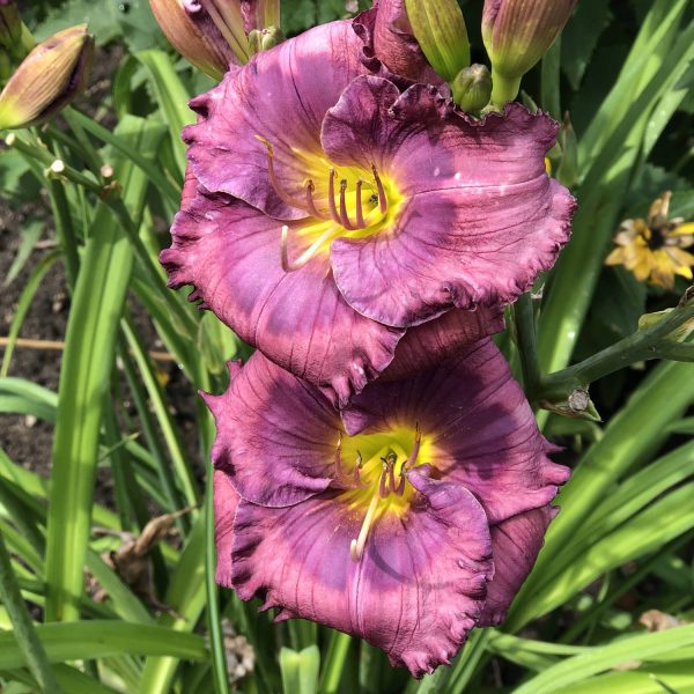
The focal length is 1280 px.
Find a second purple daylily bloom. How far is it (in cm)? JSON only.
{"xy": [360, 213], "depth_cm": 45.8}
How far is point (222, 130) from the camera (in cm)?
47.1
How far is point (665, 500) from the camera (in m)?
0.671
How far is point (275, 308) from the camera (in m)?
0.457
